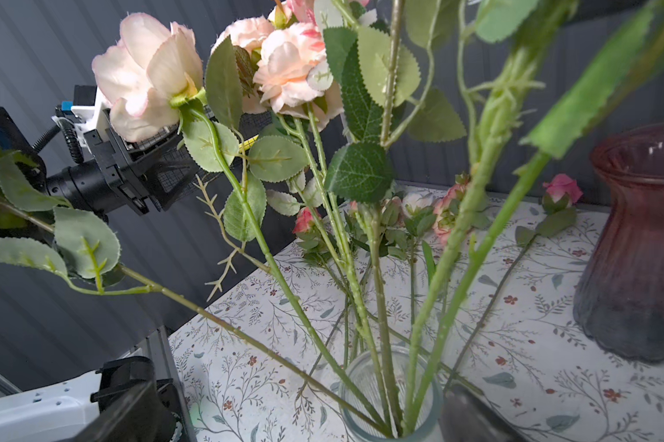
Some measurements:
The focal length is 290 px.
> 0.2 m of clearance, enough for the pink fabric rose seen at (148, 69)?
Yes.
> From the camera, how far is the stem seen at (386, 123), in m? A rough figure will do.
I'd estimate 0.17 m.
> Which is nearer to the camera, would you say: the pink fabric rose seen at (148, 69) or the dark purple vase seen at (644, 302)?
The pink fabric rose is closer.
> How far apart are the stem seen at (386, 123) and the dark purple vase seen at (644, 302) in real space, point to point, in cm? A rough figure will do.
Somewhere around 33 cm.
